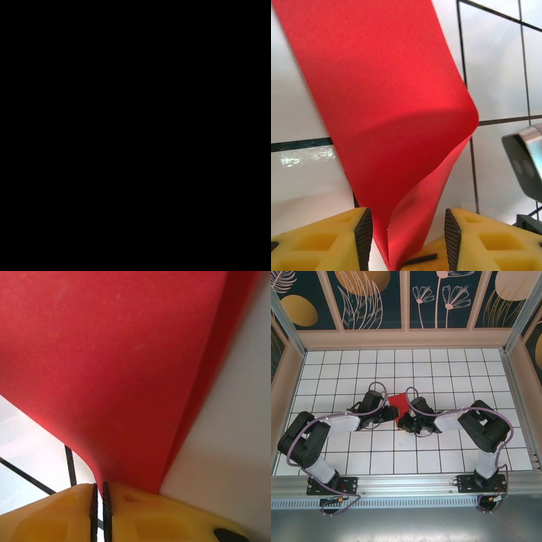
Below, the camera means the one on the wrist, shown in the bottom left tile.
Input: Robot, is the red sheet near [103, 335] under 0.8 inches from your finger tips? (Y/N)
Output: N
